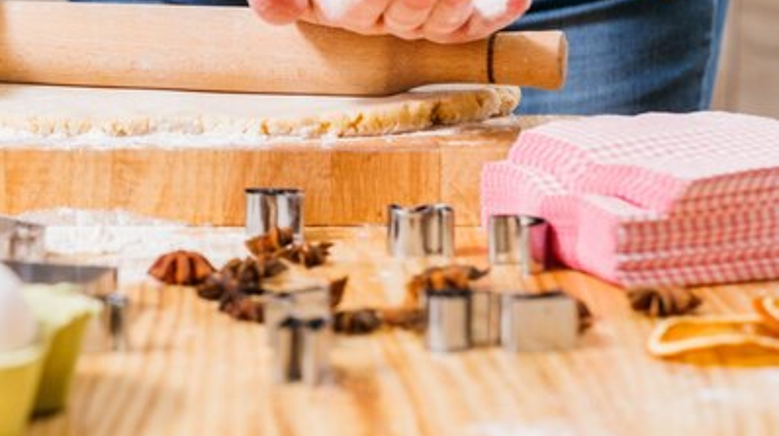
In camera coordinates, the dough at <57, 110> has a depth of 49.7 in.
Of the cookie cutter at <502, 321> and the rolling pin at <139, 47>, the one with the larger depth is the rolling pin.
The distance between the camera and the metal cookie cutter at <92, 288> comes out to 40.7 in.
From the viewpoint of this photo, the spot at <705, 282> is 42.9 in away.
The camera sees the spot at <738, 272> at a depth of 43.2 in.
Measured from the camera, the spot at <14, 87> is 52.0 in away.
The spot at <284, 65> appears at a camera distance of 51.2 in.
